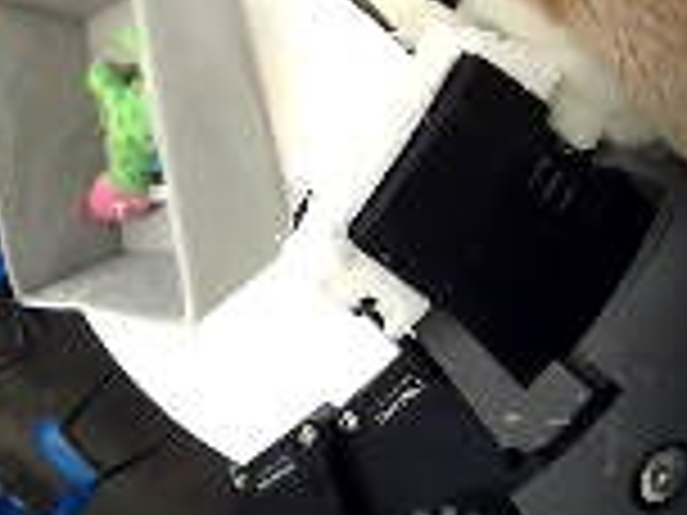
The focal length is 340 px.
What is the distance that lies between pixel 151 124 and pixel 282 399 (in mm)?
341

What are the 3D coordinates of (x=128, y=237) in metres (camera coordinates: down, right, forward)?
(-0.014, -0.259, 0.363)

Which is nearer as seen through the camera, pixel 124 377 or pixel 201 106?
pixel 201 106

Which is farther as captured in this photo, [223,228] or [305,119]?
[305,119]

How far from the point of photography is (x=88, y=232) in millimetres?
316

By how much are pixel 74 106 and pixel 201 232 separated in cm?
28.6

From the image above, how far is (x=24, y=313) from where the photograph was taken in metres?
1.849

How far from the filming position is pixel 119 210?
0.295 metres

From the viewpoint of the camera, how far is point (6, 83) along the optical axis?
0.630 ft

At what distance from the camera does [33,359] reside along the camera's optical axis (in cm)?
203.0

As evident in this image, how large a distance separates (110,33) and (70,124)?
5.04 inches

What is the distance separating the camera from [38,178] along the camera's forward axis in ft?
0.809

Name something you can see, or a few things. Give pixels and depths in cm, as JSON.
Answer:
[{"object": "small pink toy", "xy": [106, 205], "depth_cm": 29.3}, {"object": "white open container", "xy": [228, 83], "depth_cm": 22.1}, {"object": "green toy", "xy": [119, 97], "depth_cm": 23.8}]

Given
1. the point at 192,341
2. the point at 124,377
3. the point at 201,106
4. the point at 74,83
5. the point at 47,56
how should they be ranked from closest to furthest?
1. the point at 201,106
2. the point at 47,56
3. the point at 74,83
4. the point at 192,341
5. the point at 124,377

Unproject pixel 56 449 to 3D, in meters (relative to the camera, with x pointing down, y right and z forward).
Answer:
(1.237, -1.457, 1.402)

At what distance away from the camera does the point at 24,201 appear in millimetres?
234

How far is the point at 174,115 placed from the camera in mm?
157

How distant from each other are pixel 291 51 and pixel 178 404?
48.9 cm
